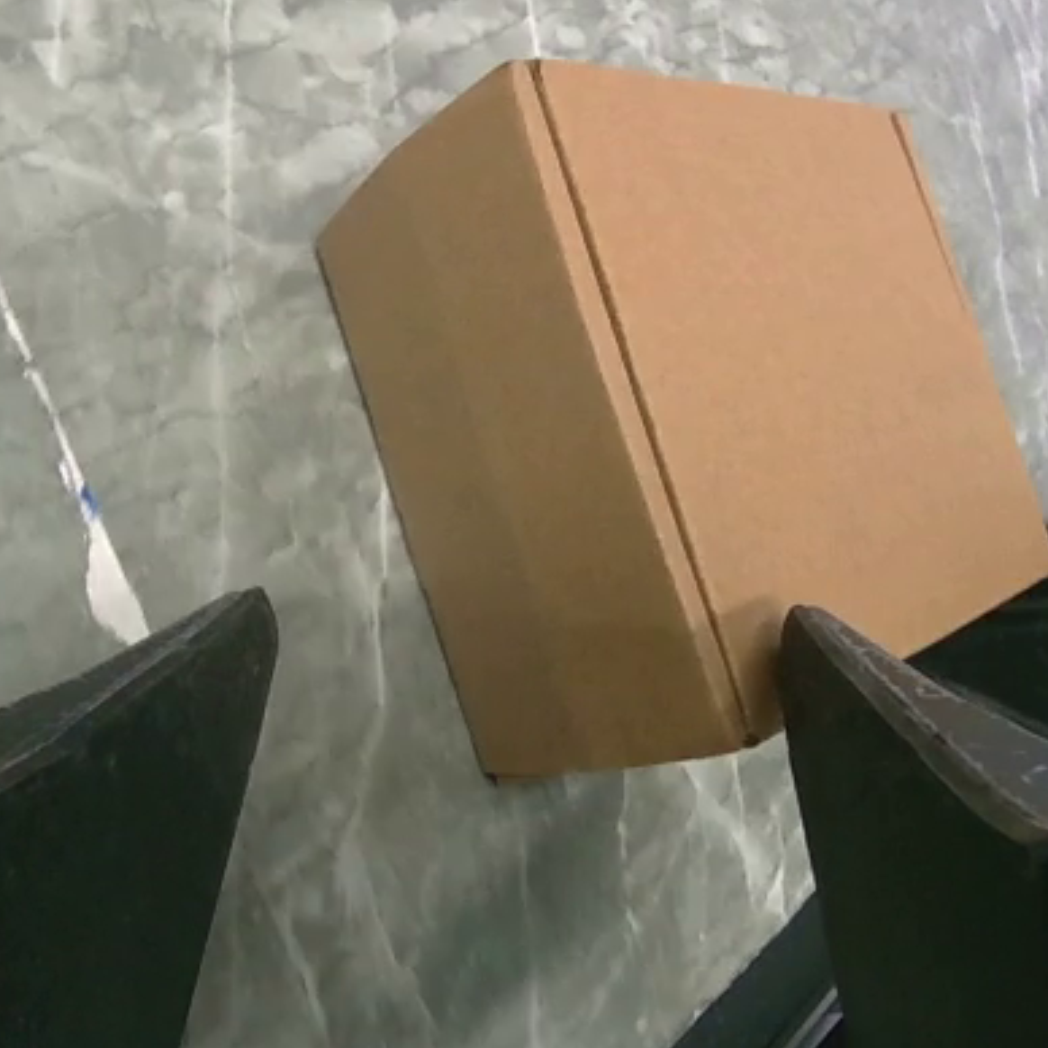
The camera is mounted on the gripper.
Operator: What depth does the camera see the brown box at?
(a) 7.6 cm (b) 30.5 cm (c) 15.2 cm
Robot: (c) 15.2 cm
Operator: What would you say the width of the brown box is?
(a) 5.8 cm (b) 11.9 cm
Robot: (b) 11.9 cm
